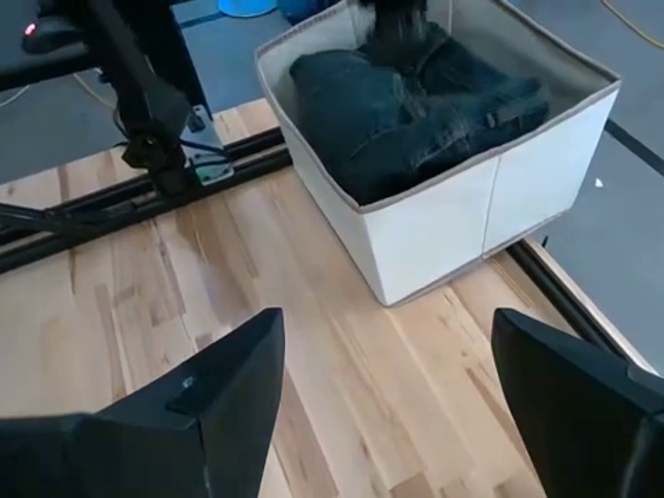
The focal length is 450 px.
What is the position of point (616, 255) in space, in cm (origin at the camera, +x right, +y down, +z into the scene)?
(103.3, 2.3, 156.8)

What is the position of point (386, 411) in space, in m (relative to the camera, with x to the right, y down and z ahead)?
(0.060, 0.176, 0.482)

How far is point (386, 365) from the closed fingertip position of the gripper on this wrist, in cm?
42.2

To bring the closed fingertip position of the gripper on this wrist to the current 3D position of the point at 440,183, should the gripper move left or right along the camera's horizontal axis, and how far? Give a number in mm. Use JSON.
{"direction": "right", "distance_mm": 81}

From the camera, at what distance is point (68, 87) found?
2.45 meters

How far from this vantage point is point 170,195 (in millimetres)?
674

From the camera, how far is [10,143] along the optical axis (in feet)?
7.26

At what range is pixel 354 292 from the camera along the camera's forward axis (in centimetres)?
57.2

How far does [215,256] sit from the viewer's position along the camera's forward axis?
2.054 ft

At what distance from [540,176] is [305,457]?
0.39 meters

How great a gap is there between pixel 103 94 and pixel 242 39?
31.17 inches

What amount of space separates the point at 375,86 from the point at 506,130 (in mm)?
142

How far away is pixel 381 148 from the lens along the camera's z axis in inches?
17.26

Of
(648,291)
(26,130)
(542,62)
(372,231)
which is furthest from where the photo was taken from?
(26,130)

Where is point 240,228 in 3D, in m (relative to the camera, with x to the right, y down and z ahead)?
(-0.130, -0.028, 0.652)

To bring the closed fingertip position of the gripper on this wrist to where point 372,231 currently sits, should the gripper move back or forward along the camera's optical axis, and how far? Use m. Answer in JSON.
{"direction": "forward", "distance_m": 0.306}

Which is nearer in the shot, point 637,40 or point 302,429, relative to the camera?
point 302,429

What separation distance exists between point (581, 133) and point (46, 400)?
658 mm

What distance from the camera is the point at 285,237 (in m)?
0.63

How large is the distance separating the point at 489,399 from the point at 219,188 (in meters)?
0.48

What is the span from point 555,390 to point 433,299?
48.7cm

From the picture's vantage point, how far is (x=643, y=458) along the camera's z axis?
2.27 inches

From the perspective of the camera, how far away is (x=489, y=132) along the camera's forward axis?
42.6cm

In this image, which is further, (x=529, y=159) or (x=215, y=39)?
(x=215, y=39)

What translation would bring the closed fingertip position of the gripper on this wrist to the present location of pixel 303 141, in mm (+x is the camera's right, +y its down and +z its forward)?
(-46, -133, 371)

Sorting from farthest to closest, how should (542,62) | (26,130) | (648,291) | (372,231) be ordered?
(26,130) → (648,291) → (542,62) → (372,231)

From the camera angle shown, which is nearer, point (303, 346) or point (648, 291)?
point (303, 346)
